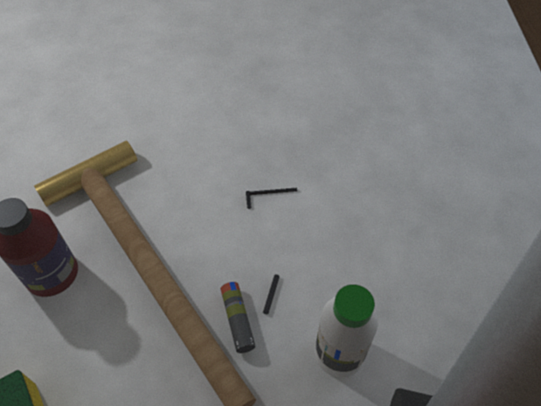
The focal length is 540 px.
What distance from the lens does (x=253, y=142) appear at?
0.640 meters

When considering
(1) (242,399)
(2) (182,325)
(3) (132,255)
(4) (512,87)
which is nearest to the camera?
(1) (242,399)

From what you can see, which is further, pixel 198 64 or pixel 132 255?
pixel 198 64

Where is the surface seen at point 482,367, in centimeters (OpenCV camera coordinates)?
(9.4, 7.3, 23.9)

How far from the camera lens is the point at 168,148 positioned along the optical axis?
634 mm

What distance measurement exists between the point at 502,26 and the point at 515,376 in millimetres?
671

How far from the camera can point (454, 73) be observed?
0.709 m

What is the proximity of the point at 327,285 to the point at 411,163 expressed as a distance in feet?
0.618

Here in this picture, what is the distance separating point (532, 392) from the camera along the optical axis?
21.8cm

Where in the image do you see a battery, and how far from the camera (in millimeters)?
[238, 318], 493 millimeters

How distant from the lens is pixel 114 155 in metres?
0.595

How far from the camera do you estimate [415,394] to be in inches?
13.99

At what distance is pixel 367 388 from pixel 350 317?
4.48 inches

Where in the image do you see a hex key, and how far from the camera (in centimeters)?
[266,192], 59.3 centimeters

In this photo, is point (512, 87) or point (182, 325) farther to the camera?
point (512, 87)

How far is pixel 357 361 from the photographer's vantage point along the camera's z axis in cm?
45.1

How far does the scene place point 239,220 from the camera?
0.576 metres

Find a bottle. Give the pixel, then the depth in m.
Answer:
(32, 248), 0.464 m

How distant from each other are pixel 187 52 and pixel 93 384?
17.62 inches

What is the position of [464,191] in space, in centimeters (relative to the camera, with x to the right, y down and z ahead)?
(21.5, -1.3, 59.8)
